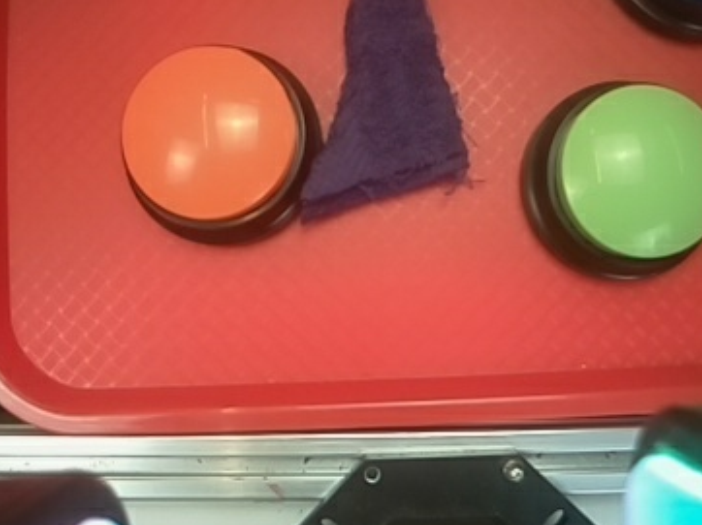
Input: At which pixel can you see the dark blue cloth, and how far away, in centimeters?
Output: <390, 92>, 28.2 centimetres
Input: Find a red tray and give the pixel.
Output: <379, 372>
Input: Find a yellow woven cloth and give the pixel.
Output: There isn't a yellow woven cloth in this view.
Input: teleop here, will the orange button fit between the pads at 10 centimetres open? Yes or no?
Output: yes
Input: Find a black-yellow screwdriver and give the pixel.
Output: I don't see any black-yellow screwdriver in this image.
Input: Point to a green-topped button, then give the depth in centimeters.
Output: <633, 177>, 26.1 centimetres
